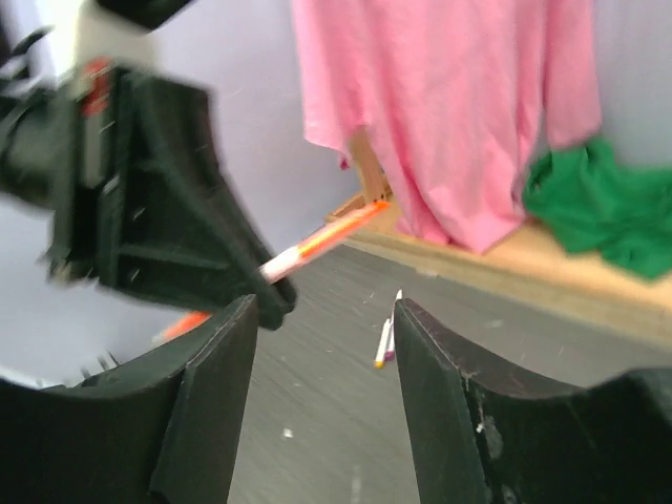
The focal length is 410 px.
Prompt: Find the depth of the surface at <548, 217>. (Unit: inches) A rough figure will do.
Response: 23in

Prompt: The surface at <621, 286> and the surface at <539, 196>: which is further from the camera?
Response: the surface at <539, 196>

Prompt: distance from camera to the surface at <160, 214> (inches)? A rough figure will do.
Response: 7in

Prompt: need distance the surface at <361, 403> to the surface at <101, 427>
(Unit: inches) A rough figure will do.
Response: 19in

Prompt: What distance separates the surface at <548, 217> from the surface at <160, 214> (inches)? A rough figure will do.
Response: 22in

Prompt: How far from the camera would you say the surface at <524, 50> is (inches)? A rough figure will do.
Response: 22in

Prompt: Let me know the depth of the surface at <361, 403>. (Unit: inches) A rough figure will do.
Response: 20in

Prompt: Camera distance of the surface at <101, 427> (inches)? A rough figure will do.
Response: 2in

